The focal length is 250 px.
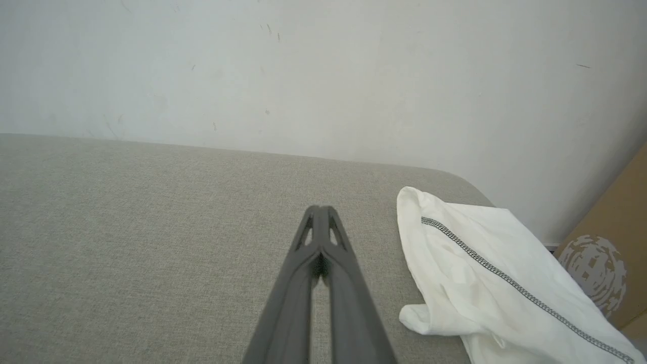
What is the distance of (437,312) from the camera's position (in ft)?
0.625

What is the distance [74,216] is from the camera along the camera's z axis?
254mm

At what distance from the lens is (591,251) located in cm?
61.7

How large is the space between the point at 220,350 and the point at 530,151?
762mm

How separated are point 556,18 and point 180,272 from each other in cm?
74.5

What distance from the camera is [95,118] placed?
0.575m

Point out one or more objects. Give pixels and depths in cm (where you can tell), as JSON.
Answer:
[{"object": "shirt", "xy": [480, 263], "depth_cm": 23.8}, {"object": "cardboard box", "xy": [611, 237]}]

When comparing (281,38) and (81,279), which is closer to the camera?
(81,279)

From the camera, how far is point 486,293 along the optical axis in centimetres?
19.2

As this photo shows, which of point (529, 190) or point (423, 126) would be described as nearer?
point (423, 126)

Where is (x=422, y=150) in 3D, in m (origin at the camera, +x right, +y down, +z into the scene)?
(0.250, -0.073, 0.613)

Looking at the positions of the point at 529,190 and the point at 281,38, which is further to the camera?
the point at 529,190

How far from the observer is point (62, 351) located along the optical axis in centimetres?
15.8

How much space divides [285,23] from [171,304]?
19.21 inches

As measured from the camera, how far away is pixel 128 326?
0.583ft

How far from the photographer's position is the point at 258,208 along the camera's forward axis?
11.86 inches

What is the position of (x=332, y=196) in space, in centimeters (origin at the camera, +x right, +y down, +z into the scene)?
(1.6, 2.4, 34.9)

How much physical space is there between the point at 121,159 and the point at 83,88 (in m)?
0.334
